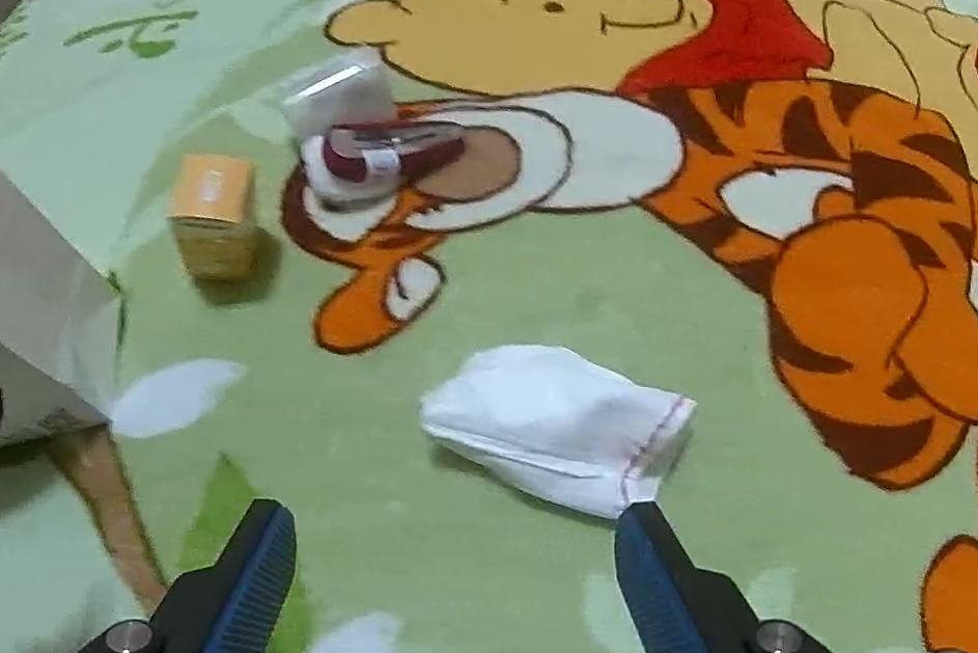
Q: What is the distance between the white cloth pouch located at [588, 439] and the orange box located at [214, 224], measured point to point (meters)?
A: 0.24 meters
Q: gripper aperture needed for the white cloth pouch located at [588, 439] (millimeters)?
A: 72 millimeters
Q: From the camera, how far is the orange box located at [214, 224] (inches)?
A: 14 inches
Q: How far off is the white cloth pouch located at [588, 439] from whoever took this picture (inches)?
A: 12 inches
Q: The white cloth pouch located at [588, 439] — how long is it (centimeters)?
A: 12 centimeters
